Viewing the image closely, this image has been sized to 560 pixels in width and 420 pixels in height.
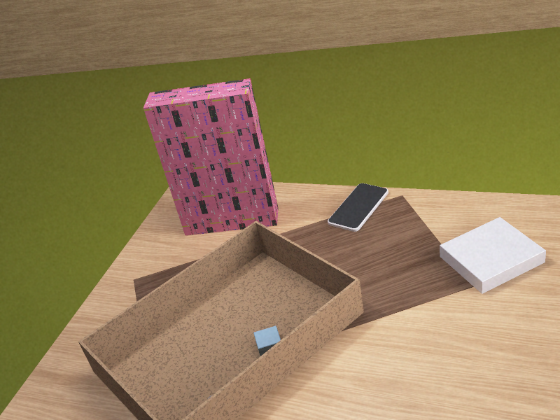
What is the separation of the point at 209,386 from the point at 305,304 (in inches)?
8.65

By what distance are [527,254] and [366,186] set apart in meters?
0.376

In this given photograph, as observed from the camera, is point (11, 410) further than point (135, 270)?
No

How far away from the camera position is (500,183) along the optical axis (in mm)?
2647

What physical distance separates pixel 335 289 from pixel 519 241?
325mm

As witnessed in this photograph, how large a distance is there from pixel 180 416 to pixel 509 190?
1.943m

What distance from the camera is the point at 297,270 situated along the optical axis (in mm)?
1215

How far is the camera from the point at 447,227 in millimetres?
1259

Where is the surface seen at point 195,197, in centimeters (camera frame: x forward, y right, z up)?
(131.7, -16.5, 2.5)

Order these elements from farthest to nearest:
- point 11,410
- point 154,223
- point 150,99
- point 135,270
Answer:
1. point 154,223
2. point 135,270
3. point 150,99
4. point 11,410

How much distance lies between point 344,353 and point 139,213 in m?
1.999

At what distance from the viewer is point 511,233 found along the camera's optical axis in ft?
3.843

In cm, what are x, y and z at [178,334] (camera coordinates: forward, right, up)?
(114.8, -17.3, -21.4)

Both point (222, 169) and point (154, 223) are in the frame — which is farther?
point (154, 223)

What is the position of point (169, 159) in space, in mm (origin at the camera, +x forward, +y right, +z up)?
(1267, -208, 94)

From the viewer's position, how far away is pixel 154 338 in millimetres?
1151

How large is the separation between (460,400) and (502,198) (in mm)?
485

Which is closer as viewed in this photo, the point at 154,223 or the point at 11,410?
the point at 11,410

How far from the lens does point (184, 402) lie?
1.030 meters

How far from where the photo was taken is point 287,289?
119.2cm

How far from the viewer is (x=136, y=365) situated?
1108 millimetres

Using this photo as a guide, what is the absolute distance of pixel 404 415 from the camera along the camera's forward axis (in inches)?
37.44

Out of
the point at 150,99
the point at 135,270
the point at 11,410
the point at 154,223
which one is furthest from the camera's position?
the point at 154,223
